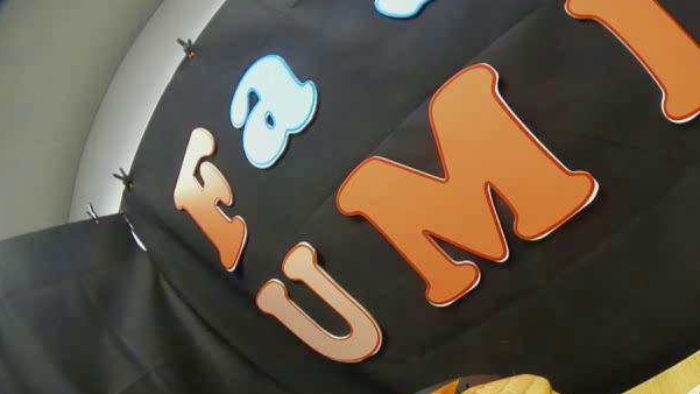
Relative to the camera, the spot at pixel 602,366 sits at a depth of 0.493 meters.
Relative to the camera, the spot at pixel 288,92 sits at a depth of 0.727 meters.
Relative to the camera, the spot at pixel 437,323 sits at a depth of 0.648 meters.
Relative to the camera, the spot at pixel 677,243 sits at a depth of 0.400 meters.
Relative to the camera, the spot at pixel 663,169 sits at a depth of 0.399 meters.
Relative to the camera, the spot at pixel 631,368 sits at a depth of 0.463 meters.
